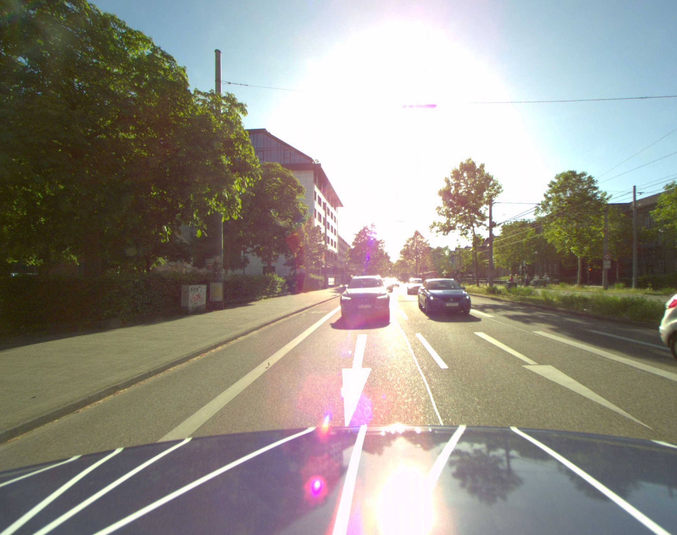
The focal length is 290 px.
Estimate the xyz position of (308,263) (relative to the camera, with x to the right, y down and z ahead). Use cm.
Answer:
(-354, -52, 3612)

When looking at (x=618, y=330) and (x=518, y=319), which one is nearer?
(x=618, y=330)

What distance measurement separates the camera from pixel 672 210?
26372mm

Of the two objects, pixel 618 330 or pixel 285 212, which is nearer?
pixel 618 330

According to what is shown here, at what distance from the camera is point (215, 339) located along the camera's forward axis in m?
8.17

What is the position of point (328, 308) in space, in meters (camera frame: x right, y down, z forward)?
(-0.57, 2.32, 16.51)

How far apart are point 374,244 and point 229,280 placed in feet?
128

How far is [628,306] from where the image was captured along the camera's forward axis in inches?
340

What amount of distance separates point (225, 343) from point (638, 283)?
43.9 meters

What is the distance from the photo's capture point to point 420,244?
68650 mm

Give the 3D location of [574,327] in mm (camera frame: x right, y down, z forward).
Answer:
(7371, 1852, 8436)

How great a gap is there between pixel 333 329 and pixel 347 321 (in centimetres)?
162

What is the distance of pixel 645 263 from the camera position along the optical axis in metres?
55.2

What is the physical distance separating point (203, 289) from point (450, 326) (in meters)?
10.1

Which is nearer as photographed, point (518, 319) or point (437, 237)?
point (518, 319)

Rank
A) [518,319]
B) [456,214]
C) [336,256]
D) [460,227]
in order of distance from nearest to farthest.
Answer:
[518,319], [456,214], [460,227], [336,256]

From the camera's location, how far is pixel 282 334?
924 cm

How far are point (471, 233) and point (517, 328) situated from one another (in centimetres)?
1755

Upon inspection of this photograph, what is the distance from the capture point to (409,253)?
68.2 m

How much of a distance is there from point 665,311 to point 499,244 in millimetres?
71709

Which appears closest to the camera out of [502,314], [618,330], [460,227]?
[618,330]

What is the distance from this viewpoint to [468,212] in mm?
24695

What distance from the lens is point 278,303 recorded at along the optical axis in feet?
61.0
